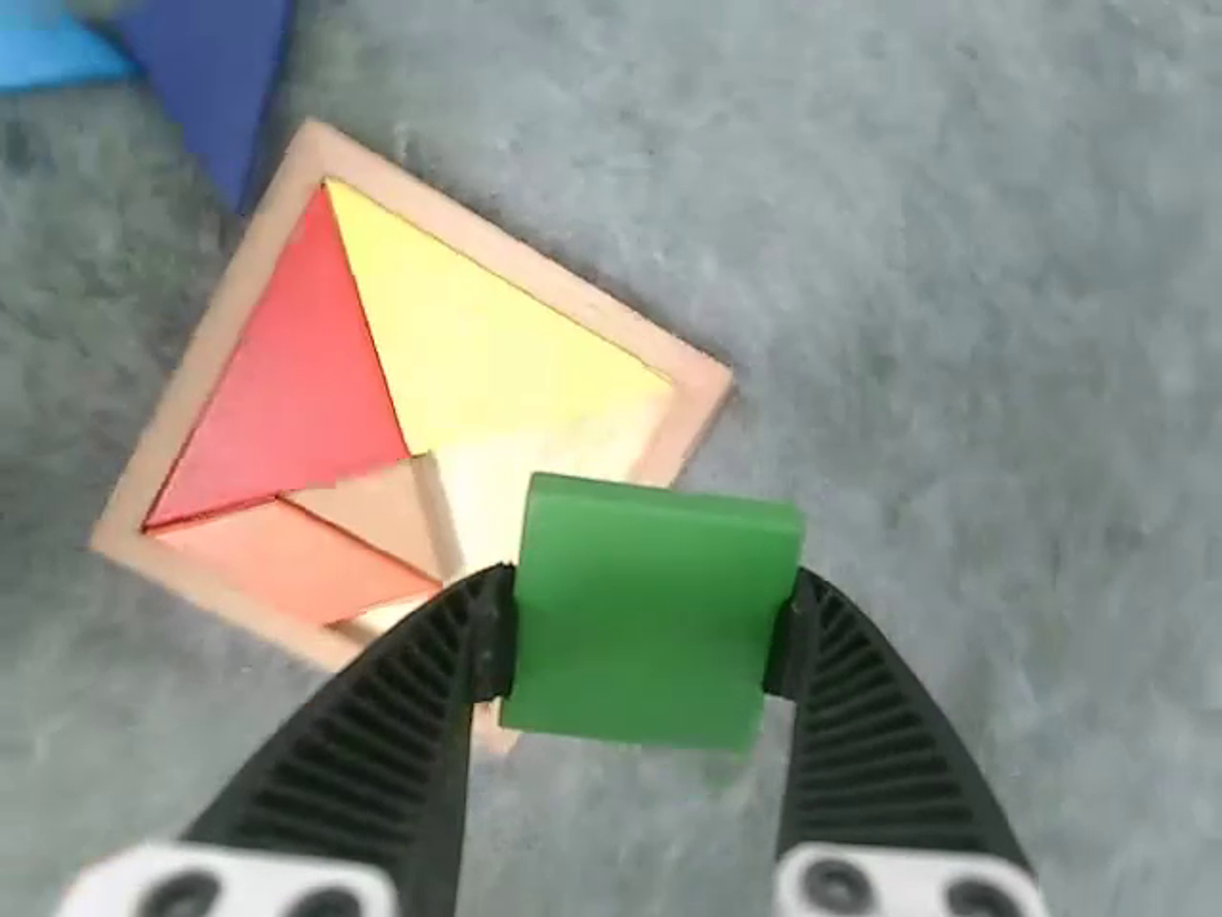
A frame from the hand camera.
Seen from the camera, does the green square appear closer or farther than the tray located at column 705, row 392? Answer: closer
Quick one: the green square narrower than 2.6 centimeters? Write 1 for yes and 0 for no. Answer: 0
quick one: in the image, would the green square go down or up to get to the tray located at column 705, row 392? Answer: up
